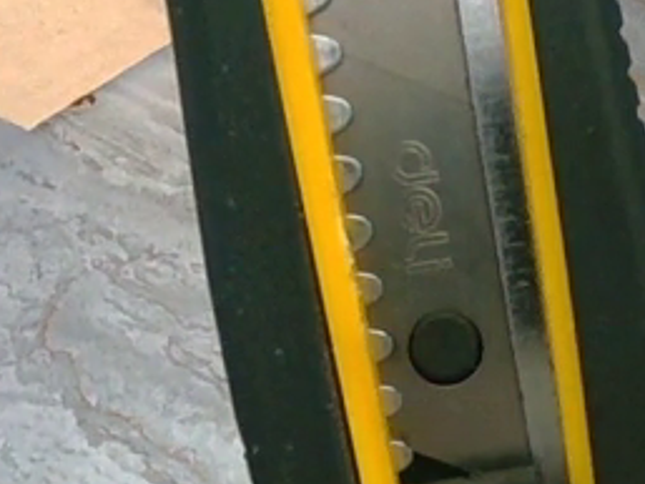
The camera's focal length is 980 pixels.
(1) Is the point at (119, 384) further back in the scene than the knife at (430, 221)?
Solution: Yes.
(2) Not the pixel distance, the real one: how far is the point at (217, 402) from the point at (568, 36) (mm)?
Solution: About 180mm.
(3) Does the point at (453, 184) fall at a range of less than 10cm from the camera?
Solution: Yes.
